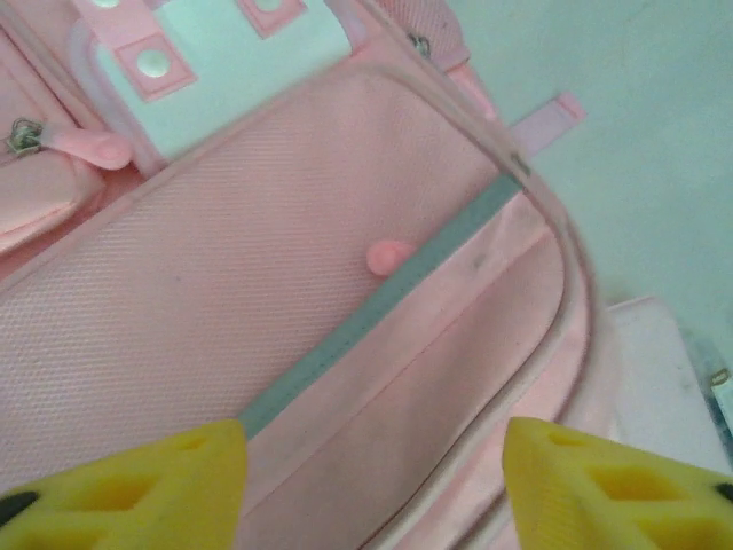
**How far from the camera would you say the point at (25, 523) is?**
5.8 cm.

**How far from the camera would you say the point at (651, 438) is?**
27.7 cm.

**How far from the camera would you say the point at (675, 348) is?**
29.6 cm.

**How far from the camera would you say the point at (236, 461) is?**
8.9 cm.

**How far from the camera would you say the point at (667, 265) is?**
35.1 cm.

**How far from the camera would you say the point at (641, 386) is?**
28.3 cm.

